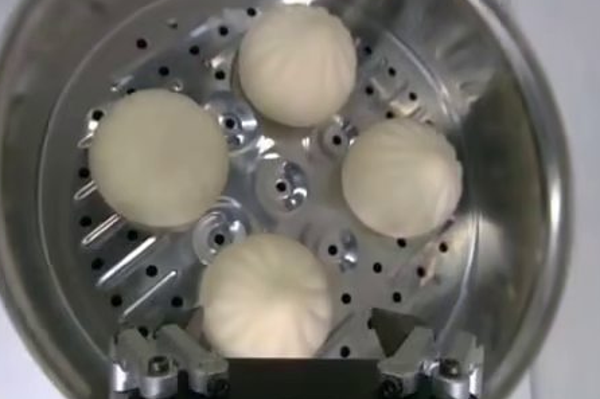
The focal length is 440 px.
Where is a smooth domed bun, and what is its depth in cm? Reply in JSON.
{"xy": [297, 54], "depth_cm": 25.3}
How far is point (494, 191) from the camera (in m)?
0.266
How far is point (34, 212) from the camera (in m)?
0.225
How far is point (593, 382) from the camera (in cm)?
40.3
